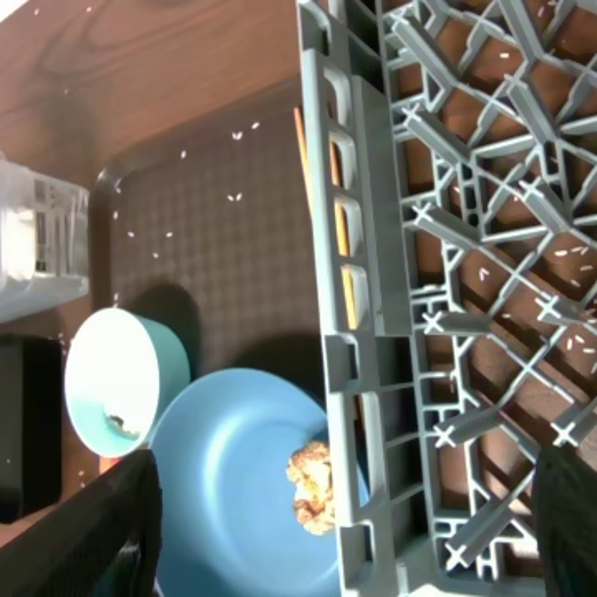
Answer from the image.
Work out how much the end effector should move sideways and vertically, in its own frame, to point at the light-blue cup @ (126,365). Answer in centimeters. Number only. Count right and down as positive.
(-19.9, 18.0)
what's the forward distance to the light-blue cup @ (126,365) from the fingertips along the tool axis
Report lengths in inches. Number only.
13.0
